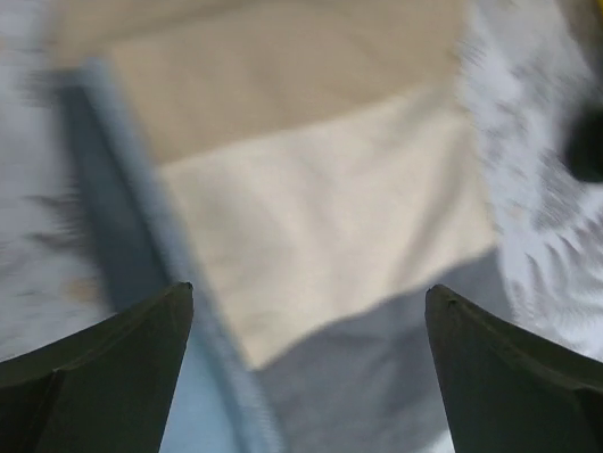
**Tell me the distance from the viewpoint to the surface at <116, 345>. (Unit: cm)**
9.5cm.

**between the surface at <344, 203> and the surface at <75, 423> which is further from camera**
The surface at <344, 203>.

**The surface at <370, 318> to the surface at <344, 203>, how far? (Unit: cm)**
7.4cm.

**The surface at <75, 423> is how far from the surface at <237, 402>? (Unit: cm)**
17.1cm.

